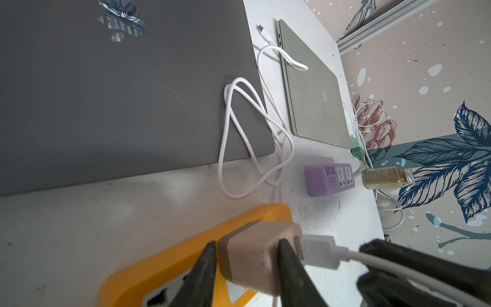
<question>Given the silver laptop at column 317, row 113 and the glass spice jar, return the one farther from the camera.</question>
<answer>glass spice jar</answer>
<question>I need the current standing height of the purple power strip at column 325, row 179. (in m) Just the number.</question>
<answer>0.03</answer>
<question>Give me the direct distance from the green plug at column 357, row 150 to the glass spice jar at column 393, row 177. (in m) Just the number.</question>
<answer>0.12</answer>
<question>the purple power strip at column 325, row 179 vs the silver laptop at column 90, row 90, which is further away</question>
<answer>purple power strip</answer>
